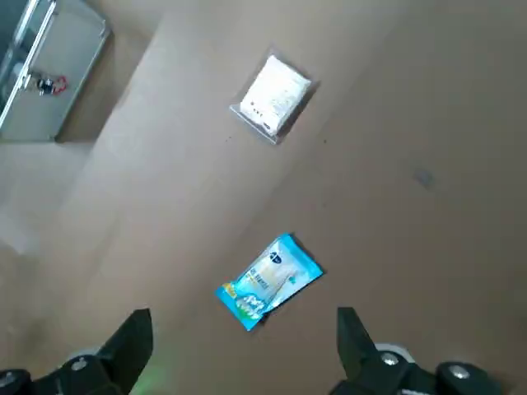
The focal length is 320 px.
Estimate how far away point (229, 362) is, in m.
0.612
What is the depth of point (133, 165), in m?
0.577
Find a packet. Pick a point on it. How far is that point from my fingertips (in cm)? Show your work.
Where the fingertips would meet: at (247, 310), depth ≈ 15.6 cm
Packet: at (282, 269), depth ≈ 54.6 cm
Forward = object depth - fingertip depth = 54.6 - 15.6 = 39.0 cm
Right of the fingertips ≈ 4.0 cm
Down from the fingertips ≈ 6.6 cm
Distance = √(forward² + right² + down²) = √(39.0² + 4.0² + 6.6²) = 39.8 cm
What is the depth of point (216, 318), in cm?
59.9
